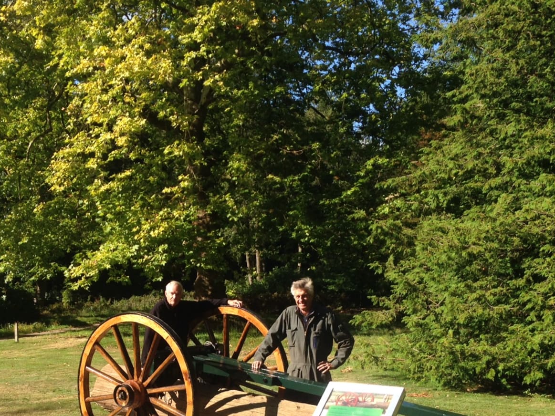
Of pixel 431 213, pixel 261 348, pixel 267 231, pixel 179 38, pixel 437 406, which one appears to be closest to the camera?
pixel 261 348

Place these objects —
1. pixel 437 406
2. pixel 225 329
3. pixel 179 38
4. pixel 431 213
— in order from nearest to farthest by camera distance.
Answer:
pixel 225 329 → pixel 437 406 → pixel 431 213 → pixel 179 38

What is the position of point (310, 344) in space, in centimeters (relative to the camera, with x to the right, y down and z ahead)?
(29, 122, 622)

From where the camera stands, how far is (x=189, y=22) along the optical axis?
55.3 ft

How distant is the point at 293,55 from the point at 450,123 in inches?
257

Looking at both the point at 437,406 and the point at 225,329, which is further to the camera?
the point at 437,406

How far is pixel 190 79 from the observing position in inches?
669

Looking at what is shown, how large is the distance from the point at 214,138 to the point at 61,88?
5.00 m

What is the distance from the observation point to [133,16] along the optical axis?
17832mm

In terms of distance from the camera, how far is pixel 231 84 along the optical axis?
1714 centimetres

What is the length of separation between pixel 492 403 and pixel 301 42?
11.2 meters

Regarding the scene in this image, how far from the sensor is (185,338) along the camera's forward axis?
693 cm

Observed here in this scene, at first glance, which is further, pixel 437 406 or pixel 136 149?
pixel 136 149

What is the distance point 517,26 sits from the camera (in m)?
12.1

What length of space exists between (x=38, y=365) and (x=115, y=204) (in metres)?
4.57

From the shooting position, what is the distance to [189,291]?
110 feet

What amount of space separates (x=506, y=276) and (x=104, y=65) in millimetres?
10213

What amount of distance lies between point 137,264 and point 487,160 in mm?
9540

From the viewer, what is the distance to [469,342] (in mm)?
11998

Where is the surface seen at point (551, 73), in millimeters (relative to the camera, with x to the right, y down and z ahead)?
(4544, -2240, 12023)

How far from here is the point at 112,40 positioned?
55.6ft

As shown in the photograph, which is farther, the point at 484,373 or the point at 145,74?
the point at 145,74

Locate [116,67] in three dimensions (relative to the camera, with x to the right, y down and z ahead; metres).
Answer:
(-3.76, -3.28, 15.93)
